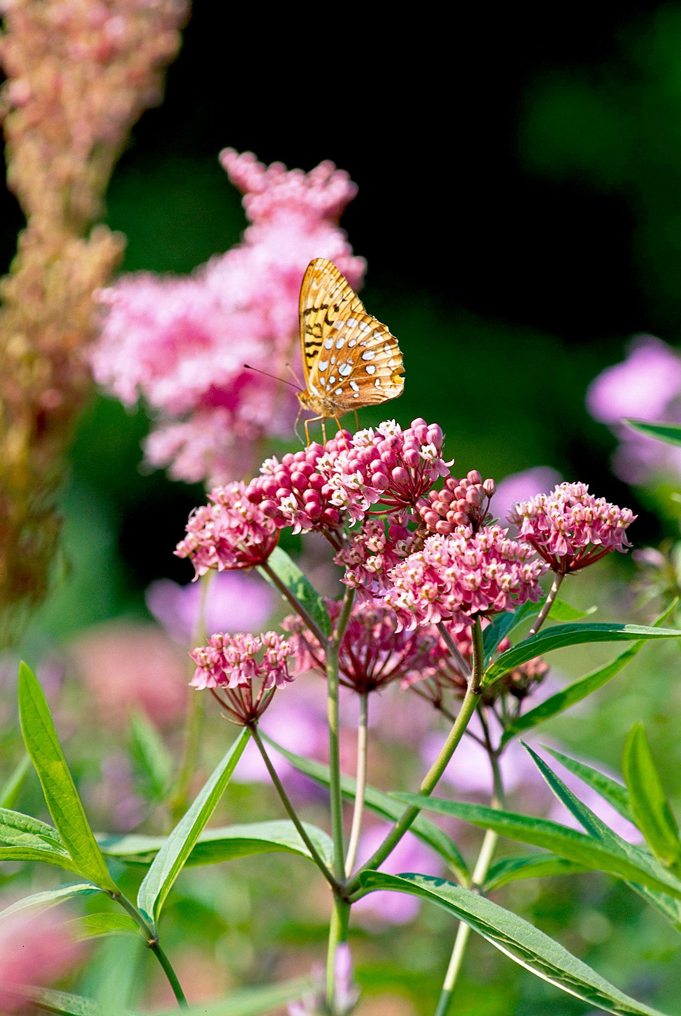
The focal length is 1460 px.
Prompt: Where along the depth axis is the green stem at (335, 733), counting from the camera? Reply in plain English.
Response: The depth is 38.0 centimeters.

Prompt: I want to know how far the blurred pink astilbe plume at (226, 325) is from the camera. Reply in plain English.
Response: The depth is 63.3 centimeters.

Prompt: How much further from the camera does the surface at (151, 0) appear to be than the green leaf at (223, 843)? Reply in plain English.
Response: By about 31.3 centimeters.

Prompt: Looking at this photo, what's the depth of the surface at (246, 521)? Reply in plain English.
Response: Maybe 39.1 centimeters.

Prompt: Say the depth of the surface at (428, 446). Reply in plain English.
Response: It's about 38.0 centimeters away.

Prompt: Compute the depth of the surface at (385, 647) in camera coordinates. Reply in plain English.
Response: It's about 41.8 centimeters away.

